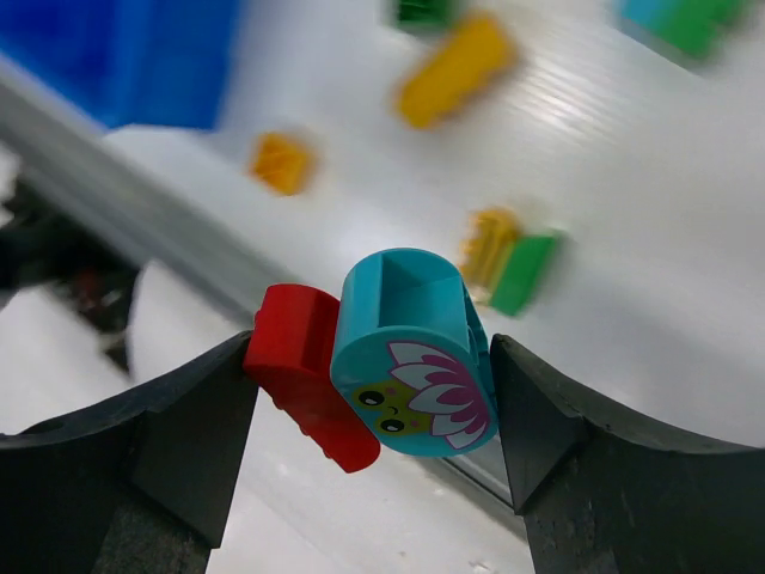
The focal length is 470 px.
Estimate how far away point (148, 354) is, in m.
0.44
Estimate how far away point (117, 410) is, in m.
0.08
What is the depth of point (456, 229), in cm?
28.4
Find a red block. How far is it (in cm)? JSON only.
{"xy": [288, 358], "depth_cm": 12.4}
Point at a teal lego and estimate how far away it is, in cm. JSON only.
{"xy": [410, 367], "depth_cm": 11.8}
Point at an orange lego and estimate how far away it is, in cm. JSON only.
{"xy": [479, 50], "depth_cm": 22.6}
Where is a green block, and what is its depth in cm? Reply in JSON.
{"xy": [521, 275], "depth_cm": 24.1}
